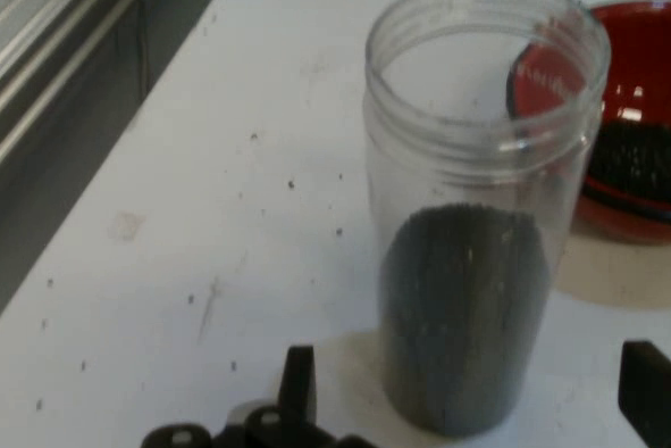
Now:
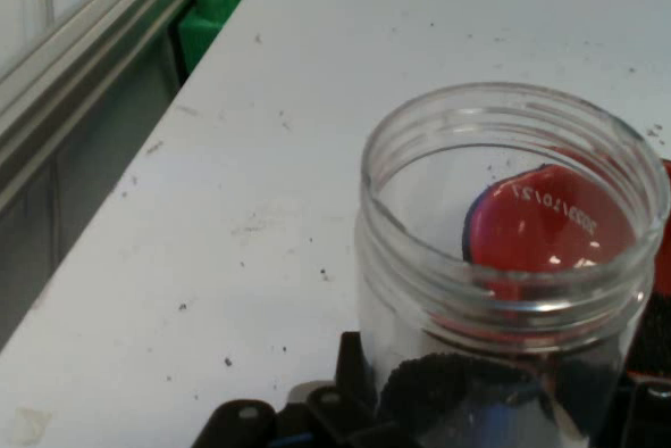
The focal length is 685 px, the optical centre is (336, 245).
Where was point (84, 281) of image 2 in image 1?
[169, 110]
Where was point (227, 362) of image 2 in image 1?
[290, 184]
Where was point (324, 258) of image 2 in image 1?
hidden
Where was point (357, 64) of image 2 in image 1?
out of view
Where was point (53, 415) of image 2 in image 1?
[146, 219]
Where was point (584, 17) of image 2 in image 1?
out of view
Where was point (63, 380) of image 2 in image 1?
[153, 192]
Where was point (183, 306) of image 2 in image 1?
[254, 135]
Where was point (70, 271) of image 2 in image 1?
[157, 100]
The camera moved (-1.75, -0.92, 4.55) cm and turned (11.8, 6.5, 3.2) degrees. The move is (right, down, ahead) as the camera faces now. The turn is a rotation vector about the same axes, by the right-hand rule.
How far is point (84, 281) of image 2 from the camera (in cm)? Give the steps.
Same point in image 1: (169, 110)
Lens distortion: small
With the camera's turn undone = (169, 110) rotated by (-11.8, -6.5, -3.2) degrees = (84, 263)
Disparity in y = 263 − 281 = -18 px
Pixels from centre = 263 − 245 = 18 px
Depth = (focal length × move down − pixels from centre × move ahead) ÷ disparity = (685 × (-0.92) − 18 × 4.55) ÷ (-18) = (-630.2 − 81.9) ÷ (-18) = -712.1 ÷ (-18) = 39.6 cm
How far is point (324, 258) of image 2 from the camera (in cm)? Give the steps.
Same point in image 1: hidden, so can't triangulate
Depth by eye ≈ 40.7 cm
